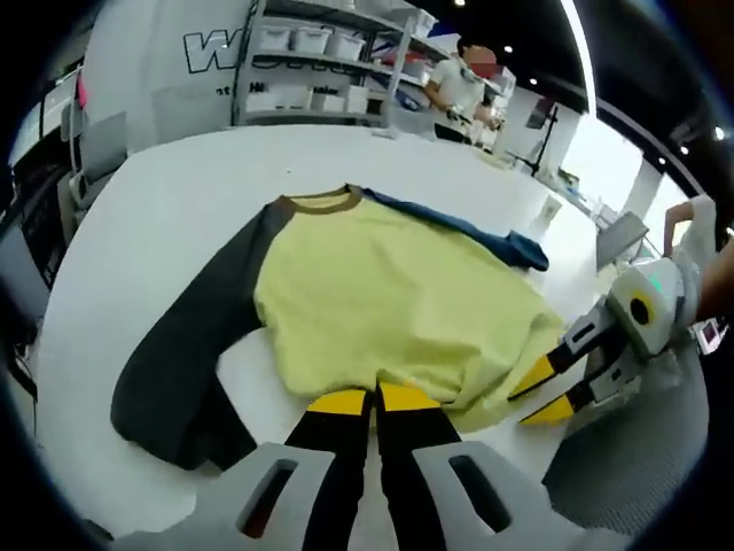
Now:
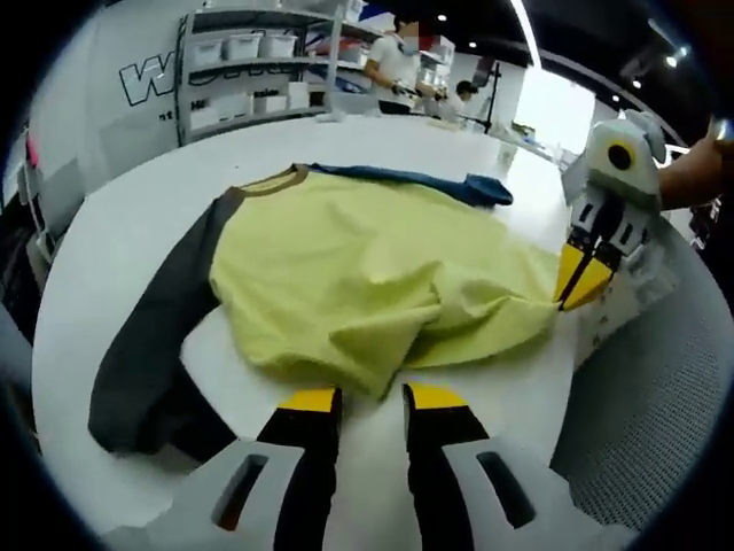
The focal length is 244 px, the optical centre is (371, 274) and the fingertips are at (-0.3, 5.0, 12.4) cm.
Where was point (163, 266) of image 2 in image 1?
[205, 270]
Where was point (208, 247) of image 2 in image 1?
[254, 259]
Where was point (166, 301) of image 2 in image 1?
[205, 309]
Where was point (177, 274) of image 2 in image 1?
[219, 283]
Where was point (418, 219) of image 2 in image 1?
[458, 274]
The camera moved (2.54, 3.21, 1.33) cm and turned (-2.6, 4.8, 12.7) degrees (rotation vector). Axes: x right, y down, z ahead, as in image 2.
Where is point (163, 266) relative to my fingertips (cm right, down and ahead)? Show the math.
Same point in image 1: (205, 270)
Lens distortion: too large to triangulate
Depth ≈ 17.7 cm
Right of the camera ≈ -20.8 cm
Down from the camera ≈ -0.7 cm
From the fingertips = (right, down, depth) - fingertips = (-20.8, -0.7, 17.7) - (-0.3, 5.0, 12.4) = (-20.5, -5.7, 5.3) cm
Would the fingertips close on that exact spot? no
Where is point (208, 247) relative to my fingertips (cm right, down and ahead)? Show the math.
Same point in image 1: (254, 259)
Lens distortion: too large to triangulate
Depth ≈ 20.9 cm
Right of the camera ≈ -16.8 cm
Down from the camera ≈ -2.8 cm
From the fingertips = (right, down, depth) - fingertips = (-16.8, -2.8, 20.9) - (-0.3, 5.0, 12.4) = (-16.5, -7.8, 8.5) cm
Would the fingertips close on that exact spot? no
